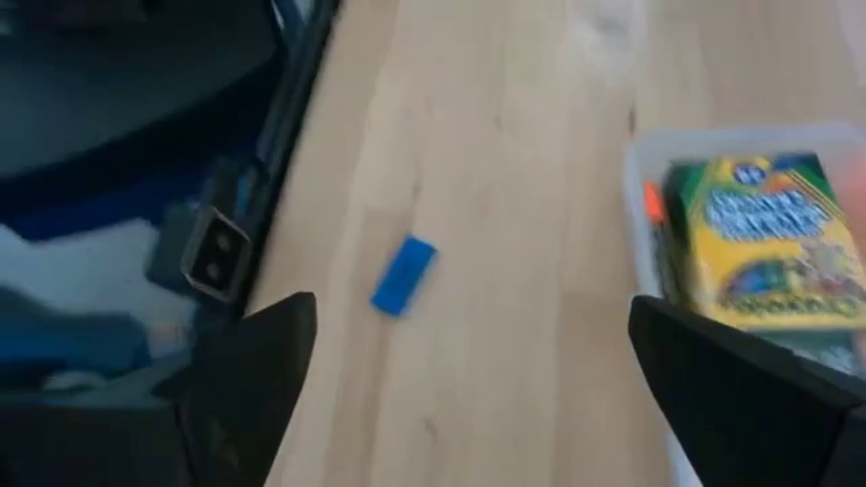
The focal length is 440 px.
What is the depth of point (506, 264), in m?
0.26
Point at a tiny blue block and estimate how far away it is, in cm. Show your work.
Position in the image: (398, 284)
Edge pixels: (384, 312), (422, 240)
Size in pixels = sqrt((422 - 384)^2 + (312 - 240)^2) = 81 px
Physical size ≈ 5.0 cm
Depth = focal length * physical size / size in pixels = 440 * 5.0 / 81 = 27.2 cm
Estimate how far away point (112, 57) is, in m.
0.65
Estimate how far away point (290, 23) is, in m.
0.36
